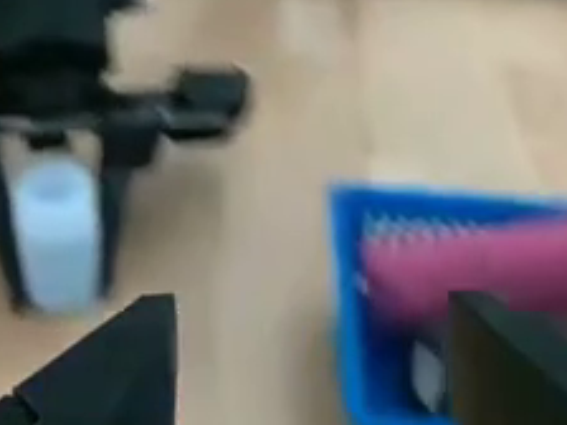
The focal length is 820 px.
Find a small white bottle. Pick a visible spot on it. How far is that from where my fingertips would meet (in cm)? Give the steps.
Where the fingertips would meet: at (314, 323), depth ≈ 10.9 cm
Small white bottle: at (54, 196), depth ≈ 33.5 cm
Ahead = object depth - fingertip depth = 33.5 - 10.9 = 22.6 cm
Right of the fingertips ≈ -8.5 cm
Down from the fingertips ≈ -1.4 cm
Total distance = sqrt(ahead^2 + right^2 + down^2) = sqrt(22.6^2 + (-8.5)^2 + (-1.4)^2) = 24.2 cm
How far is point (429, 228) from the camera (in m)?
0.336
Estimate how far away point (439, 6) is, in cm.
57.2
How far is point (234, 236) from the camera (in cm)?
39.4
